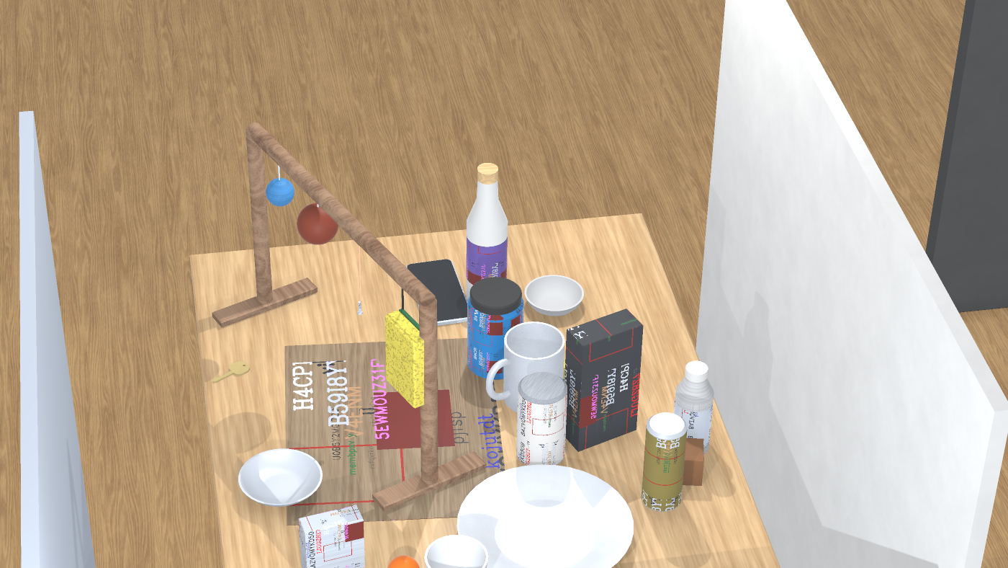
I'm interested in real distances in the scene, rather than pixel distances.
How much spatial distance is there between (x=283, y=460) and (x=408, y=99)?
2.531 metres

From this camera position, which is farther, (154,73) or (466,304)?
(154,73)

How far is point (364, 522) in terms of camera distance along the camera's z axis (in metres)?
2.890

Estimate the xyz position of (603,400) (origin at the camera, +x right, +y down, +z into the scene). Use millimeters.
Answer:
(135, 157, 2974)

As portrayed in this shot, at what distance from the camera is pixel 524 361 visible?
3010 millimetres

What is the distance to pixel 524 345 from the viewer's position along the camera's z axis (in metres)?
3.090

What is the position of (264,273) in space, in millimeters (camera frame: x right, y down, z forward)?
(-349, -15, 3206)

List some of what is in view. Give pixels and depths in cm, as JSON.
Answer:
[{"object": "jar", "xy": [491, 322], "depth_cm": 305.6}, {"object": "bottle", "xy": [486, 231], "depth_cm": 317.1}]

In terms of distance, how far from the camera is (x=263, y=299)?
3.234 m

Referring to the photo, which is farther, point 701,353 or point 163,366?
point 163,366

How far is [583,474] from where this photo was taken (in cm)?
293.7

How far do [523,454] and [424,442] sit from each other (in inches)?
6.09

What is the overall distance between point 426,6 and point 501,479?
300.5 cm

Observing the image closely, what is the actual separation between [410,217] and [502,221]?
6.037 feet

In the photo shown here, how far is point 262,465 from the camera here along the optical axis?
2.959 m

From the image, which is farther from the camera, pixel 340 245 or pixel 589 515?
pixel 340 245

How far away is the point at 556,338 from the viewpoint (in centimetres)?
306.4

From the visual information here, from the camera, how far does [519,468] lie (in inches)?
115.92
